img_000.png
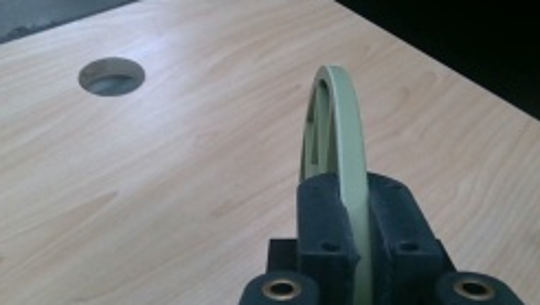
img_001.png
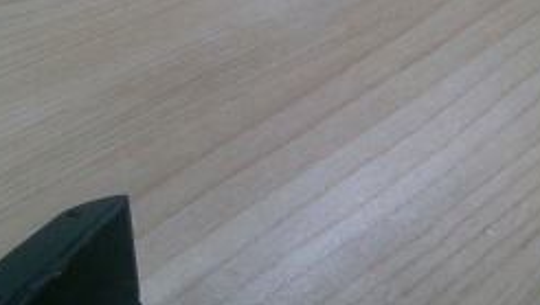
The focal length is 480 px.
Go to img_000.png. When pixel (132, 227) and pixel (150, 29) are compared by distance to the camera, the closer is pixel (132, 227).
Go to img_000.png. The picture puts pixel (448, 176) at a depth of 343 millimetres.
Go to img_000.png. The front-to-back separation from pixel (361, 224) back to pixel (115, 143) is 242 millimetres.
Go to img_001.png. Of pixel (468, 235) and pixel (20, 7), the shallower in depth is pixel (468, 235).
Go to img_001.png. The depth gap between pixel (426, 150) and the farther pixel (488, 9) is 26 millimetres.
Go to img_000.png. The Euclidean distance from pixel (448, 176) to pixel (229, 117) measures 169 millimetres.
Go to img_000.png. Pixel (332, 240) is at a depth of 80 millimetres.
